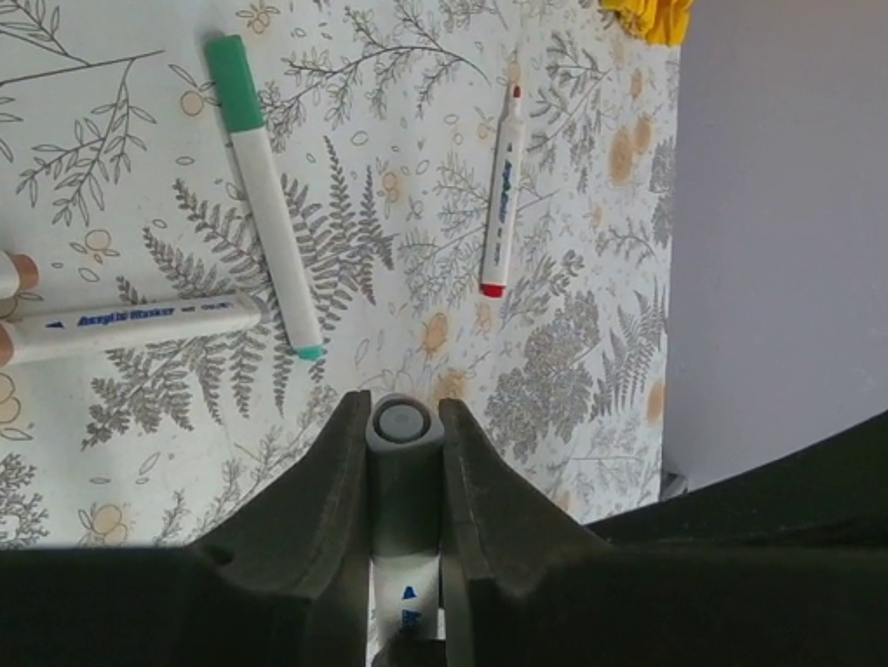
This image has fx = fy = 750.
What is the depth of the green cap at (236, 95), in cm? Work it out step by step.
Physical size ≈ 3.0 cm
Endpoints: (221, 39), (246, 129)
Apparent size = √((246 - 221)² + (129 - 39)²) = 93 px
Depth = focal length · physical size / apparent size = 750 · 3.0 / 93 = 24.2 cm
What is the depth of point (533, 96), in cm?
42.1
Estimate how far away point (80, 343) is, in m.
0.22
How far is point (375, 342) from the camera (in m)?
0.34
